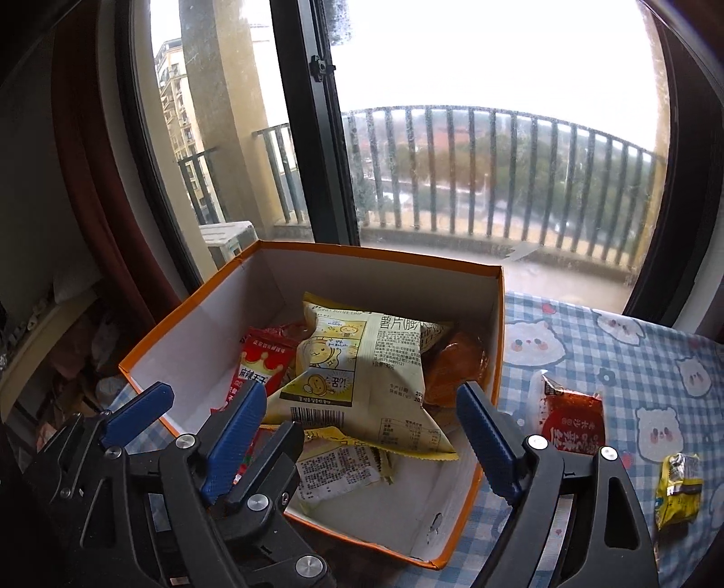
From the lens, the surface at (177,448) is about 6.3 centimetres away.
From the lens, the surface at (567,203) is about 40.4 centimetres away.
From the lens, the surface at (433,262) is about 24.7 centimetres away.
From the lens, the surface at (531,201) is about 44.2 centimetres away.
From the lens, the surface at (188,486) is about 5.1 centimetres away.
